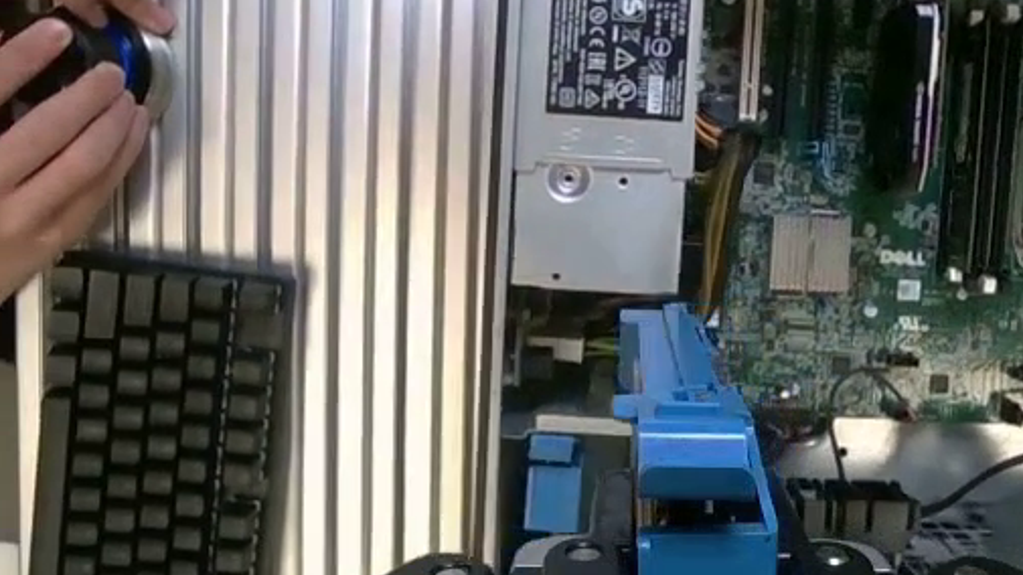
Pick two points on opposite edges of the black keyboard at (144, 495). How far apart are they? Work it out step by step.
Actual size ≈ 11.6 cm
Opposite edges: (39, 486), (261, 507)
Apparent size = sqrt((261 - 39)^2 + (507 - 486)^2) = 223 px
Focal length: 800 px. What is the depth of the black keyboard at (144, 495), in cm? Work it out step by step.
Depth = focal length * actual size / apparent size = 800 * 11.6 / 223 = 41.6 cm
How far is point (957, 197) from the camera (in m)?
0.438
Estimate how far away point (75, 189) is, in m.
0.402
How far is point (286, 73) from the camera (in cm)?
45.4
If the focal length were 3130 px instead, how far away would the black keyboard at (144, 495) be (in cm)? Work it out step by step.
Depth = focal length * actual size / apparent size = 3130 * 11.6 / 223 = 162.8 cm
